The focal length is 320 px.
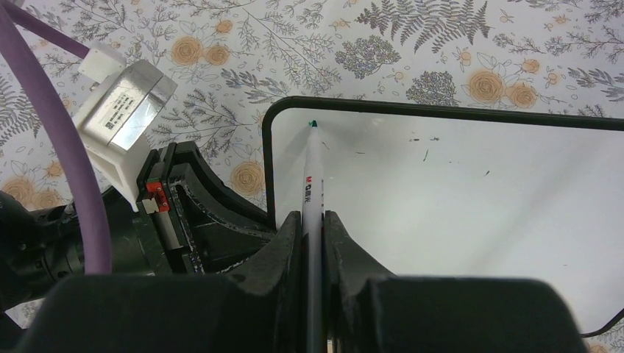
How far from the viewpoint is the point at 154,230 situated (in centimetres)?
18.2

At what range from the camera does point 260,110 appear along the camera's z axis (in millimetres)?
371

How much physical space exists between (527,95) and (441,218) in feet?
0.761

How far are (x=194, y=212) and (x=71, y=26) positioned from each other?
39.1 cm

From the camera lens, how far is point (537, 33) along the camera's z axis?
36.7 cm

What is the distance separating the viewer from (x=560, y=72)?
1.171ft

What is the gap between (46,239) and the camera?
18.4 cm

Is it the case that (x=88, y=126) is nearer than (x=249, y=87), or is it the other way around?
(x=88, y=126)

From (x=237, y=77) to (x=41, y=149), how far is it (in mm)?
253

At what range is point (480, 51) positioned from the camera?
36.7cm

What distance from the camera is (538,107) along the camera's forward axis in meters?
0.352

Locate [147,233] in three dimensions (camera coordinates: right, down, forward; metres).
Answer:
(-0.096, 0.031, 0.182)

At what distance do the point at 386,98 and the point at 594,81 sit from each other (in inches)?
9.11

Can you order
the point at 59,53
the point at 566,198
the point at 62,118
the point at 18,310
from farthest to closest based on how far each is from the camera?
the point at 59,53 > the point at 18,310 > the point at 566,198 > the point at 62,118

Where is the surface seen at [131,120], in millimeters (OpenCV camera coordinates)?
(-91, -30, 157)

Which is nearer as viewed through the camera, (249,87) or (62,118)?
(62,118)

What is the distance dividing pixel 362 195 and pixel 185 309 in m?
0.187

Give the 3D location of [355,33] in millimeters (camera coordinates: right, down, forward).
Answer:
(49, -177, 382)

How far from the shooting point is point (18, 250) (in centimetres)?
17.1

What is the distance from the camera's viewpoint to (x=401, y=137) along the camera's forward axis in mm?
190

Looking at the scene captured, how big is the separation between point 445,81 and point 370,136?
0.224 metres

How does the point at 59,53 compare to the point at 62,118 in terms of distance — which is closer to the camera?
the point at 62,118

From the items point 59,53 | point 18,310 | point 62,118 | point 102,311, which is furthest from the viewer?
point 59,53
